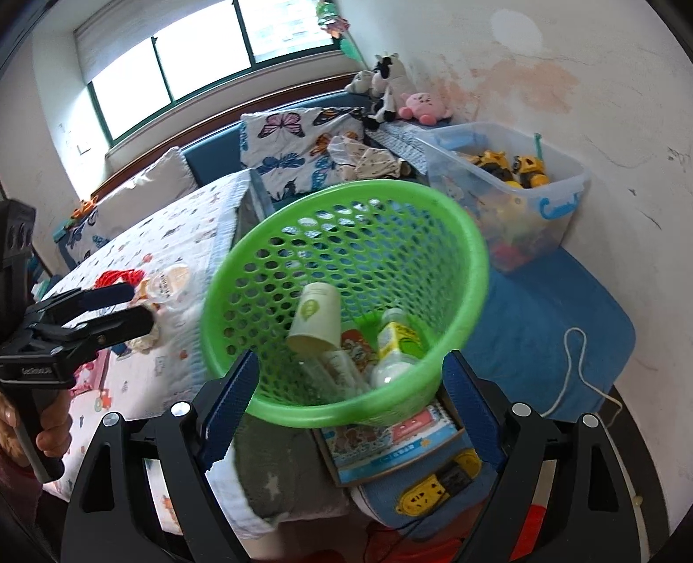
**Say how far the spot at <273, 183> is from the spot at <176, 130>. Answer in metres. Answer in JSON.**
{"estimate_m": 1.214}

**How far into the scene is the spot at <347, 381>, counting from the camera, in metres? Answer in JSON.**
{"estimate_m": 0.286}

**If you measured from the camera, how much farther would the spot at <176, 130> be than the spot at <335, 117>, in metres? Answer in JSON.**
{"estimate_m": 0.379}

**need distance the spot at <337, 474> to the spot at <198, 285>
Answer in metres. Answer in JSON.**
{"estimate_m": 0.326}

